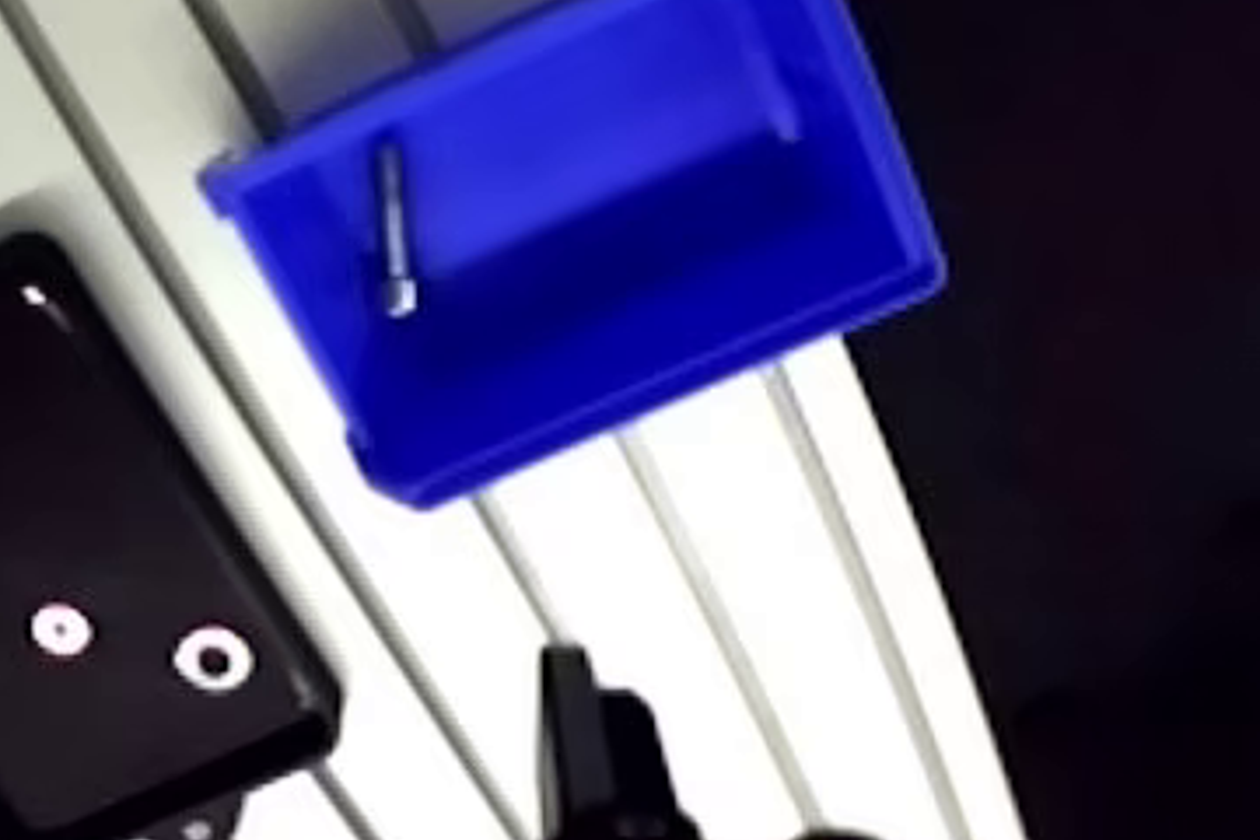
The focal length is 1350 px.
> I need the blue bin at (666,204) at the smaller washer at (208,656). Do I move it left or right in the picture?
Left.
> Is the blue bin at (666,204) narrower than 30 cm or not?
Yes.
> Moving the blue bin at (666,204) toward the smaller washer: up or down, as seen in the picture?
Down.
